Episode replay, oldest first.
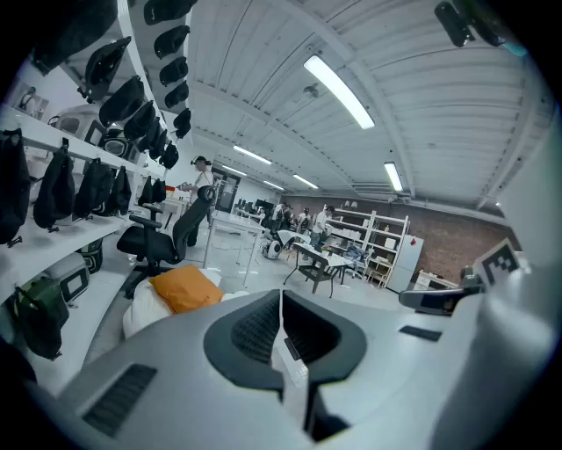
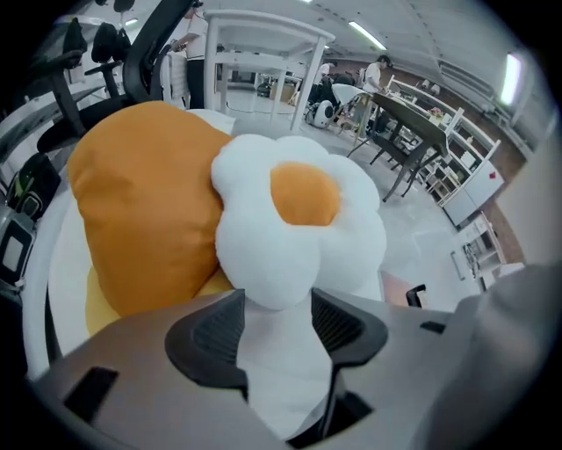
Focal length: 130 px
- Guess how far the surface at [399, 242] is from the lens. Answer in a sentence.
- I'd estimate 0.70 metres.
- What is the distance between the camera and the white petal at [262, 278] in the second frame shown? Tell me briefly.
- Maybe 0.14 metres.
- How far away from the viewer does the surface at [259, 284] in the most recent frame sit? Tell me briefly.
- Depth: 0.14 metres.
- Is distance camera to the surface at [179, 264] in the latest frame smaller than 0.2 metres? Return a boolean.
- true
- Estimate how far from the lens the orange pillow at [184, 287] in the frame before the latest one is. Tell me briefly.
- 0.70 metres.
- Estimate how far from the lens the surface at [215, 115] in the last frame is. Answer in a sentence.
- That's 0.37 metres.
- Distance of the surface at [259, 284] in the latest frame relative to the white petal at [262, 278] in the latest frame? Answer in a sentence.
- That's roughly 0.01 metres.
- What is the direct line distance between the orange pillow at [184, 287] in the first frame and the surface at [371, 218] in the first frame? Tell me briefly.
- Around 4.68 metres, point to point.
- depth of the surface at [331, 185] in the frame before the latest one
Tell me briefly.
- About 4.97 metres.
